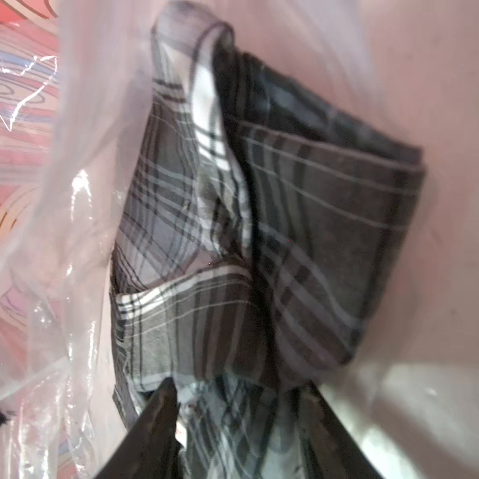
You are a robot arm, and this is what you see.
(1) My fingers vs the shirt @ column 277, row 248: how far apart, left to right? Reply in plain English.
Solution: The side-to-side move that centers the gripper on the shirt @ column 277, row 248 is 0.5 in to the right.
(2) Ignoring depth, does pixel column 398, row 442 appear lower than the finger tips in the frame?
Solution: Yes.
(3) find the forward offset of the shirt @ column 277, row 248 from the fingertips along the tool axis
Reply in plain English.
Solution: The axial distance from the jaws to the shirt @ column 277, row 248 is 0.8 in.
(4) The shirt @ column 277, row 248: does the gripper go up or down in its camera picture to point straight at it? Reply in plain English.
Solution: To be aimed dead at the shirt @ column 277, row 248, I should move in my camera view up.
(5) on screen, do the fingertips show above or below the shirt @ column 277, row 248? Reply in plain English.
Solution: The fingertips appear below the shirt @ column 277, row 248 in the shot.
